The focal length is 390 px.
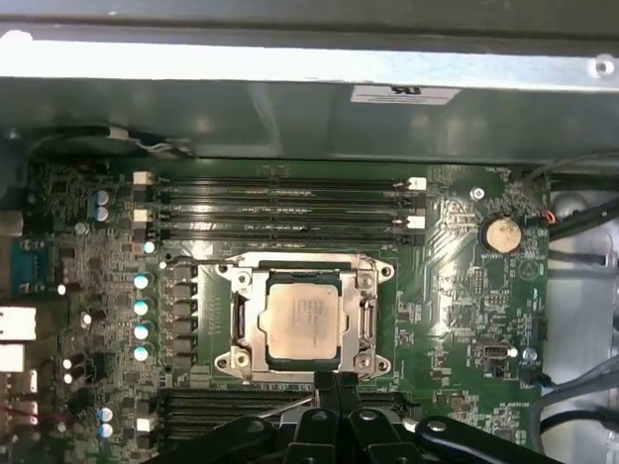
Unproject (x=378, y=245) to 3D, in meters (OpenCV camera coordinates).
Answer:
(0.040, 0.008, 0.228)

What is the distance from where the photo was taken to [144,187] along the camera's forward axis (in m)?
0.208

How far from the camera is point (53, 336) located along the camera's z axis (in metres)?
0.220

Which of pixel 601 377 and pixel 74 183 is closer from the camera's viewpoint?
pixel 601 377

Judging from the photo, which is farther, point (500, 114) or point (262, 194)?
point (262, 194)

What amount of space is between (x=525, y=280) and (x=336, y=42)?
20.6 cm

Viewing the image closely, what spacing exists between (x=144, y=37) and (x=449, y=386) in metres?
0.232

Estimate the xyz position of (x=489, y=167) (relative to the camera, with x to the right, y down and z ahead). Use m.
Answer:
(0.105, -0.037, 0.228)

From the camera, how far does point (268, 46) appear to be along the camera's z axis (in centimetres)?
7.7

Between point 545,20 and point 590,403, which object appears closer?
point 545,20

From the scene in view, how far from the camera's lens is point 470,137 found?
0.545 feet

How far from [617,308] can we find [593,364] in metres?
0.039

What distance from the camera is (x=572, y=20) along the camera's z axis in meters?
0.076

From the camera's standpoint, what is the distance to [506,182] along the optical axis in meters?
0.228

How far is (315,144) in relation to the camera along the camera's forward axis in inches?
7.55

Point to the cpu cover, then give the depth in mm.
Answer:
(306,266), 224 mm

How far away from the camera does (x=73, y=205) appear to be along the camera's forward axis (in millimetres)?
225

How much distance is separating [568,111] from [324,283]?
0.139m
